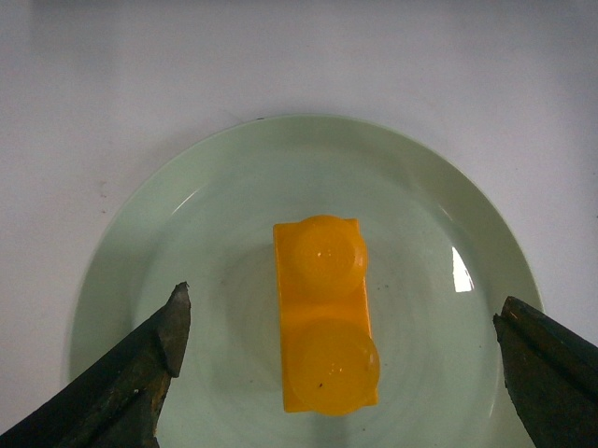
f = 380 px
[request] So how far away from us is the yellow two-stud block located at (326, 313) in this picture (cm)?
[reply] ~10.4 cm
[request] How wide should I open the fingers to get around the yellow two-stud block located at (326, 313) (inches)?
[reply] ~1.0 in
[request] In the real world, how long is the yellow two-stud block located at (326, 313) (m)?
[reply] ~0.055 m
